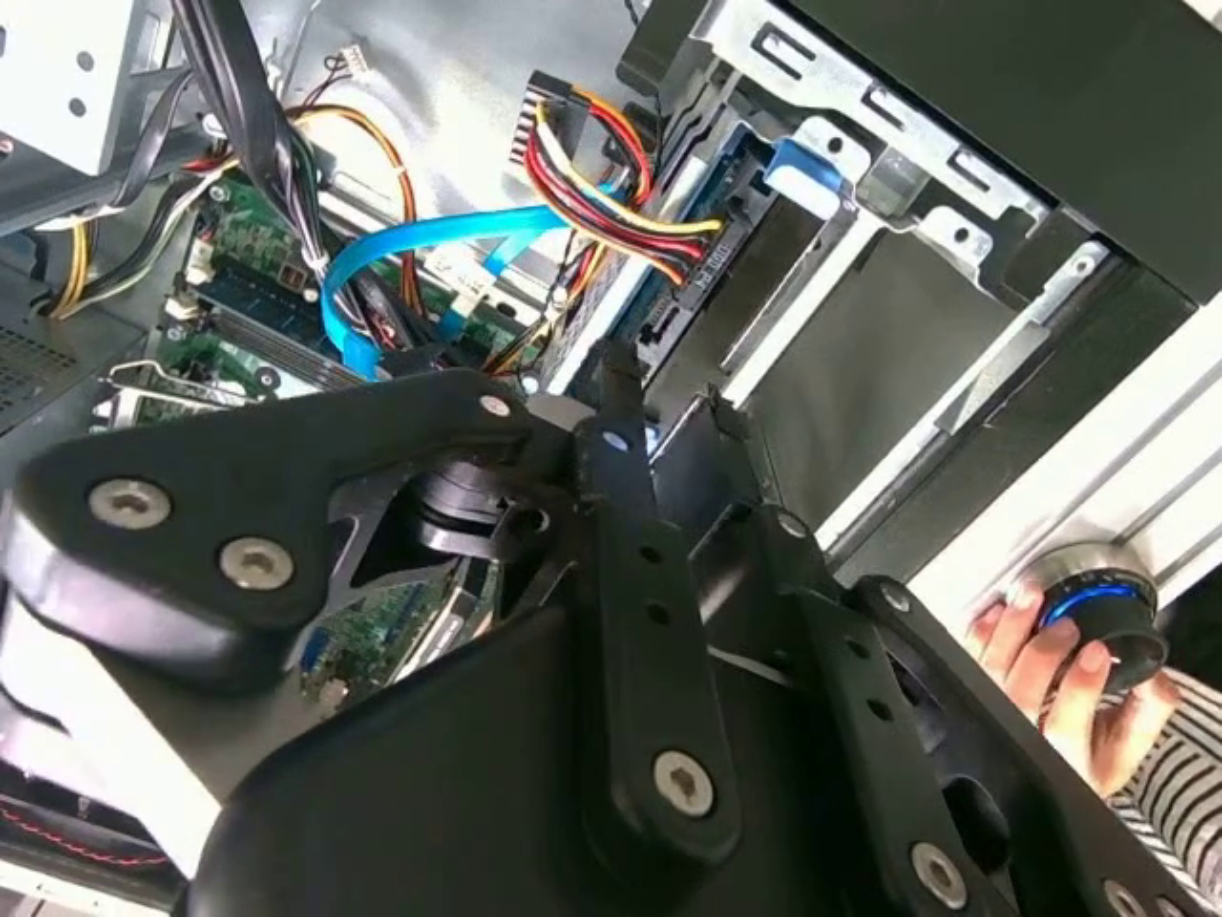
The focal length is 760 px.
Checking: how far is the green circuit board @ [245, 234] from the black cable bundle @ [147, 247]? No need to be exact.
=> Just about 4 cm.
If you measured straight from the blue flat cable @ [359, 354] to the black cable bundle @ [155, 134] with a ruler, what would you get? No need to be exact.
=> Looks like 12 cm.
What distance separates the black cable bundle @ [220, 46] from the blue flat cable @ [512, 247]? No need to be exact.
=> Somewhere around 11 cm.
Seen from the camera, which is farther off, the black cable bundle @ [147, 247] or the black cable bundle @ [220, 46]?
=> Looks like the black cable bundle @ [147, 247].
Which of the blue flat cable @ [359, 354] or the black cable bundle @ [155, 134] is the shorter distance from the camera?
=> The blue flat cable.
